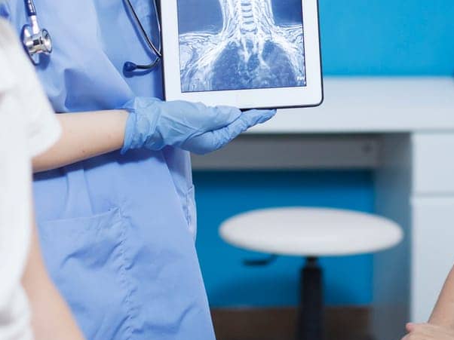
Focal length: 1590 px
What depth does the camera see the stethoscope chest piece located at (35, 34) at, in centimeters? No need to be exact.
173
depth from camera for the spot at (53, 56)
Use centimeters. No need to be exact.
177
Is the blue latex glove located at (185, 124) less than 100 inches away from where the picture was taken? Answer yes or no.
Yes
